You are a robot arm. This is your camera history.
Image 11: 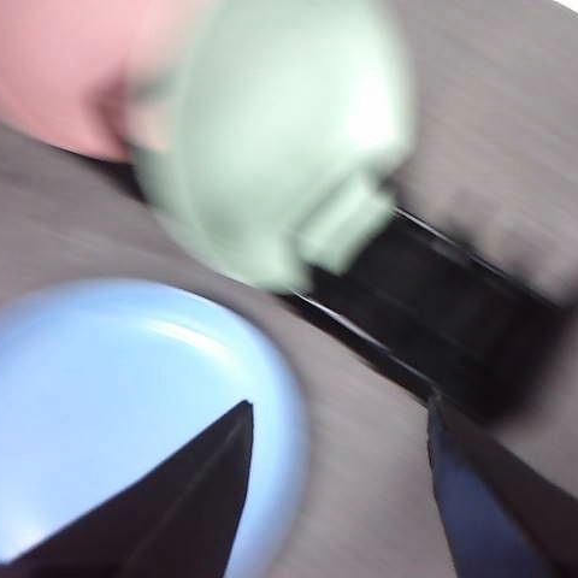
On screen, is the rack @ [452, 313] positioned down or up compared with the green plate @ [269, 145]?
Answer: down
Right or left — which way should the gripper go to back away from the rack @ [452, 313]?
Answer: left
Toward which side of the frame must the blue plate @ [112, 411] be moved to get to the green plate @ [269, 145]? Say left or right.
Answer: right
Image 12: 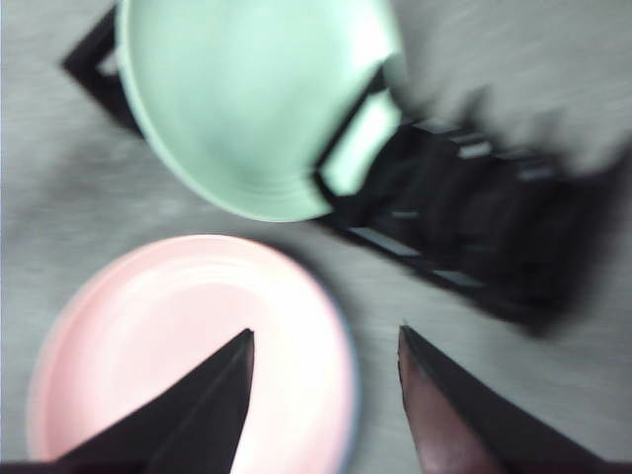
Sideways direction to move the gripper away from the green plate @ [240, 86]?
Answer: right
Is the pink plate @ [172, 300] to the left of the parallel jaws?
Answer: yes
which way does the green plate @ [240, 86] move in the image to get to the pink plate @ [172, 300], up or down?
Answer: down
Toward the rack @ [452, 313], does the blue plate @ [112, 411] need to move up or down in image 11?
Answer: up
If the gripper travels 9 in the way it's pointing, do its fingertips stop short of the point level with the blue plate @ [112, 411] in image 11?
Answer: no
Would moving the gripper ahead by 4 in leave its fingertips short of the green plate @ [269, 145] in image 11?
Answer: yes
